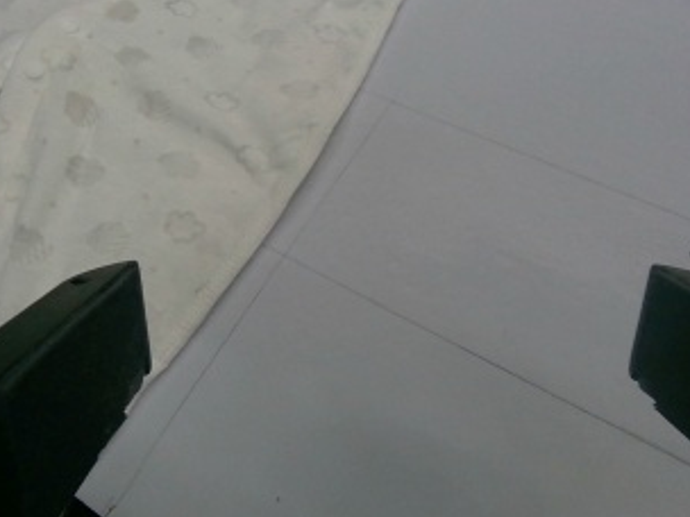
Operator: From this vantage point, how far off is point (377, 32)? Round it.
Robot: About 25 cm.
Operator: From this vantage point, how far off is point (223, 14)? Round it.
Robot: About 26 cm.
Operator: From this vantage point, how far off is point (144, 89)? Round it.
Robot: About 23 cm.
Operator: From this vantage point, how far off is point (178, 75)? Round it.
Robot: About 24 cm.
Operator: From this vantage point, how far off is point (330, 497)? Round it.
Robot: About 16 cm.
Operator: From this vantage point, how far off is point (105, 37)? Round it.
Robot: About 25 cm.
